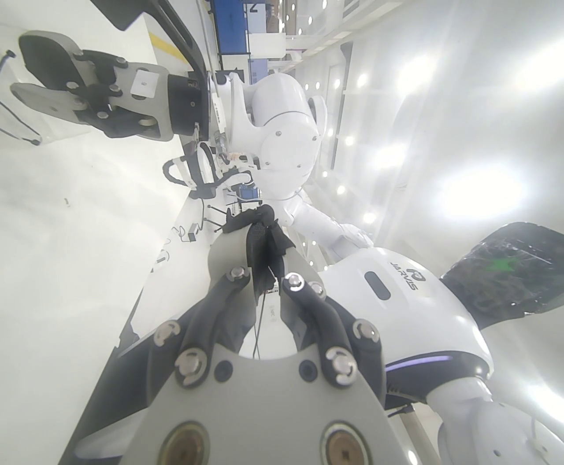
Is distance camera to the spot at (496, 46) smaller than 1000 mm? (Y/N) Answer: N
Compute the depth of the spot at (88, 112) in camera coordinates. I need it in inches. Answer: Maybe 7.0 in.
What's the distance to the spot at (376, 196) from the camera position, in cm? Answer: About 474.3 cm.
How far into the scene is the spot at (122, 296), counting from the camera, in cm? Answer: Depth: 33.9 cm.
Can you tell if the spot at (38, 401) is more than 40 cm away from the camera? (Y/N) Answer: N
